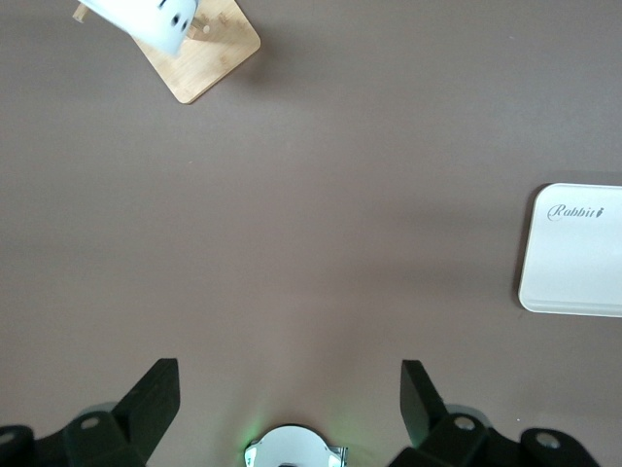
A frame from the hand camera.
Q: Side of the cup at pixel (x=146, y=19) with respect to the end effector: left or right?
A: left
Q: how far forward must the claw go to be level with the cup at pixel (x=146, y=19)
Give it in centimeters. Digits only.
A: 17.3
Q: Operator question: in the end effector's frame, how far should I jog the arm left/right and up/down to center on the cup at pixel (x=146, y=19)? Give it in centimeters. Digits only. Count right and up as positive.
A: [-13.2, 23.2]
